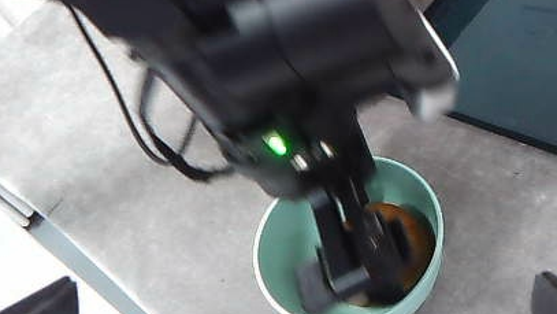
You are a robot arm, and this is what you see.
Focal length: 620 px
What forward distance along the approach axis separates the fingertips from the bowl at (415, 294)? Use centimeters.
18.5 centimeters
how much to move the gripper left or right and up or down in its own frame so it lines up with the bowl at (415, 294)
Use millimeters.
right by 61 millimeters and down by 129 millimeters
